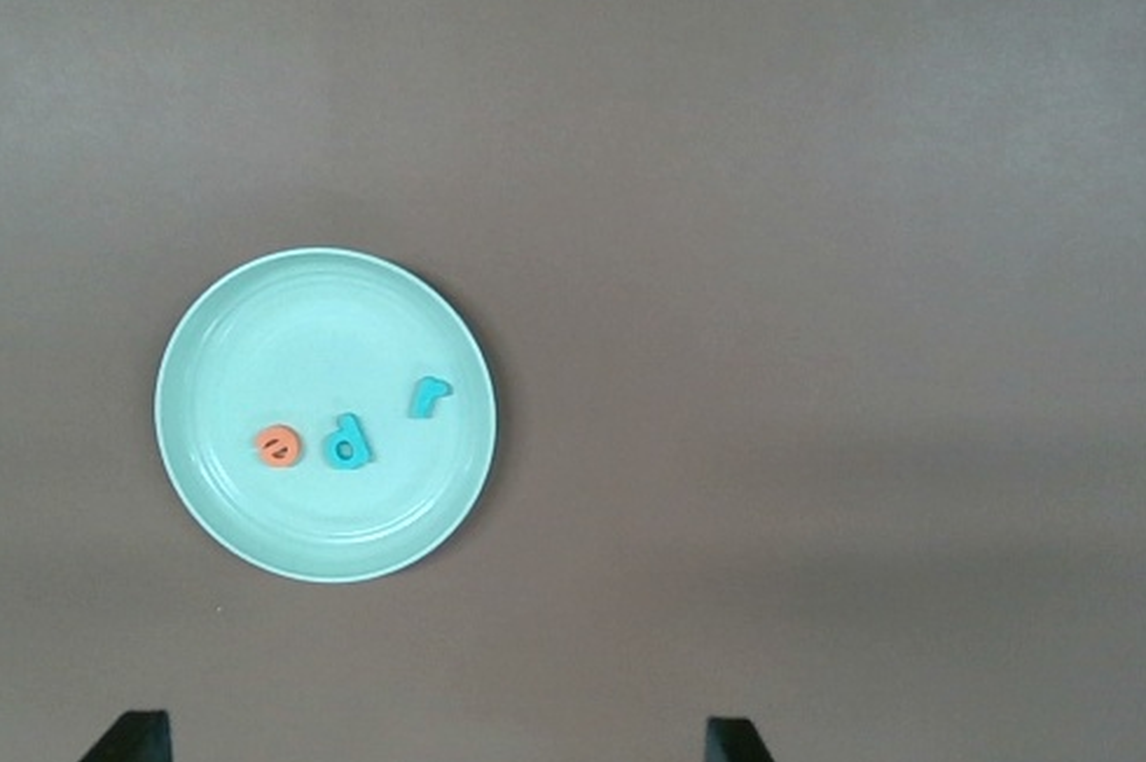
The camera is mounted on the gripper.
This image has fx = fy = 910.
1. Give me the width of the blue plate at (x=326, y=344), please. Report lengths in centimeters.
19.9 cm
